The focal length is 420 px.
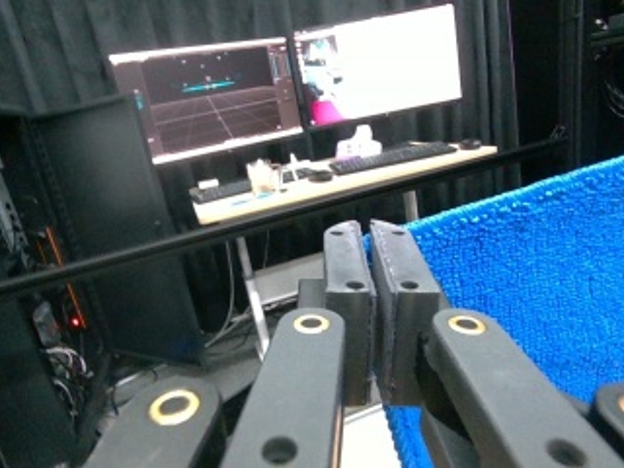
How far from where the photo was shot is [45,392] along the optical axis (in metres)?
1.234

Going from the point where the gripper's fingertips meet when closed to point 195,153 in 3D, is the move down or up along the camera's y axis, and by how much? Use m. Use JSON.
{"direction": "up", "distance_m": 0.285}

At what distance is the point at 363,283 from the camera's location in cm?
8.5

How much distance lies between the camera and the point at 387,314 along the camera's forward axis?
0.271 feet

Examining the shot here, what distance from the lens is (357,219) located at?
7.227 feet

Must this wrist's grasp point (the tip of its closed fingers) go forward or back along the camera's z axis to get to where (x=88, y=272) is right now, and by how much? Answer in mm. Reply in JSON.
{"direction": "forward", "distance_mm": 828}

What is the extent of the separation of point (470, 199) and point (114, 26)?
1987 millimetres

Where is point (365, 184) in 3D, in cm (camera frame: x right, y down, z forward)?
(15.4, -14.1, 120.4)

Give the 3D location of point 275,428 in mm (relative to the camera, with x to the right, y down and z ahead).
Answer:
(-4, 23, 51)

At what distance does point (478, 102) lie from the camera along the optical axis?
7.654ft

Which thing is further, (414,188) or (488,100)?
(488,100)

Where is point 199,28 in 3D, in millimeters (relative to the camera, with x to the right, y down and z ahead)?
(-469, -863, 1780)

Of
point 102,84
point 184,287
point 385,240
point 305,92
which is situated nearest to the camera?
point 385,240

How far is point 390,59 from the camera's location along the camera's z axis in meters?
1.576

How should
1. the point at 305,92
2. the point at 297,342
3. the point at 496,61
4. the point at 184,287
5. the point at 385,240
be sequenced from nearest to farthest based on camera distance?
the point at 297,342
the point at 385,240
the point at 184,287
the point at 305,92
the point at 496,61

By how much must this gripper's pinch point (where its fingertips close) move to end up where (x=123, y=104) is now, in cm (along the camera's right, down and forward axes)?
(-58.5, -40.3, 118.6)

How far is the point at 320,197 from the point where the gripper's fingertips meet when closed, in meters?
1.037

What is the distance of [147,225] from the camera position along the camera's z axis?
1.441m

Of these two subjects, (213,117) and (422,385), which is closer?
(422,385)

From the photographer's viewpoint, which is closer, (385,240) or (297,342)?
(297,342)

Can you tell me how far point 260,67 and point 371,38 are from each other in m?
0.424

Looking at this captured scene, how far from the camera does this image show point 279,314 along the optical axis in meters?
2.103

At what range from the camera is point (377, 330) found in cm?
8.9

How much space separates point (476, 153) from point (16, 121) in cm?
162.6

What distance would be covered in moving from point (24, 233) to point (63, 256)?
0.520 ft

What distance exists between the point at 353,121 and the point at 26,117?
3.937 ft

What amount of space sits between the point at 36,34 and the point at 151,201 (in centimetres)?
87.1
